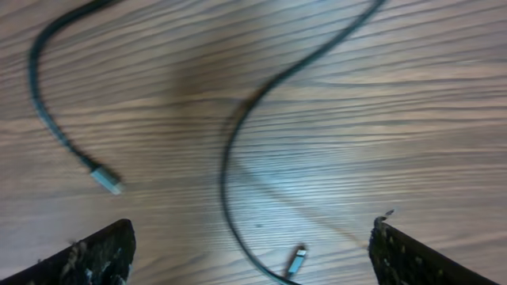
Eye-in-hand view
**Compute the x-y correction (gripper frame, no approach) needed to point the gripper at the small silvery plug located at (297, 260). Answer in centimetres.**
Right: 4.5 cm; down: 15.1 cm

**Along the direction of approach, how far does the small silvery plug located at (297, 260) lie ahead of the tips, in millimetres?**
About 112 mm

